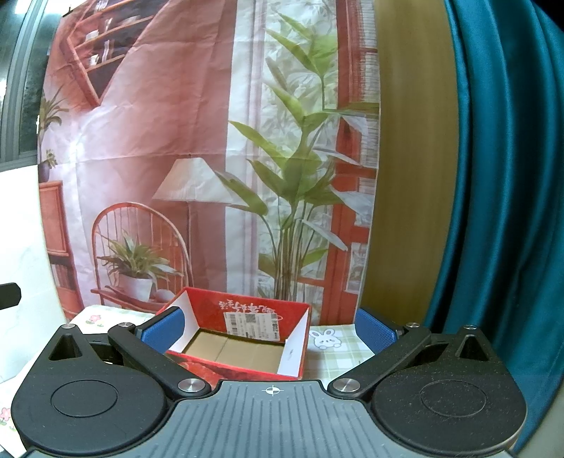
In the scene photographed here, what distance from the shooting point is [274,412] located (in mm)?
49

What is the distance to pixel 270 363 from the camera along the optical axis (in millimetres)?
550

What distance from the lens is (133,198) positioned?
71.7 centimetres

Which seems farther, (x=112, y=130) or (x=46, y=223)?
(x=46, y=223)

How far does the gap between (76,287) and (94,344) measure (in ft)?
3.565

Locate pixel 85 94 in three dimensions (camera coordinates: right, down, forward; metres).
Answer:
(-0.637, -0.522, 0.621)

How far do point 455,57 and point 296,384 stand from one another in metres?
0.873

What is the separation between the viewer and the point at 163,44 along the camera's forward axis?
55.3 centimetres

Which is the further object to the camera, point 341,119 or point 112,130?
point 112,130

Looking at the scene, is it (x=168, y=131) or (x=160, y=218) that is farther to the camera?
(x=160, y=218)

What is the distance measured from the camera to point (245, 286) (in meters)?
0.764

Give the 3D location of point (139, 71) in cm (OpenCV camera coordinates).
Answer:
(-39.2, -52.4, 58.6)

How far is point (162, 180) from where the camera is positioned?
2.260 ft

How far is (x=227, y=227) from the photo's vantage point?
0.710m

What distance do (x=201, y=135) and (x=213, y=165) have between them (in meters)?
0.091

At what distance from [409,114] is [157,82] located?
707 millimetres

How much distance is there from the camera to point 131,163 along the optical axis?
684 mm

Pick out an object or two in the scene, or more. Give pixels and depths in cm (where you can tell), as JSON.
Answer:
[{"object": "teal curtain", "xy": [493, 176]}, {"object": "red cardboard box", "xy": [246, 317], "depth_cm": 59.7}]
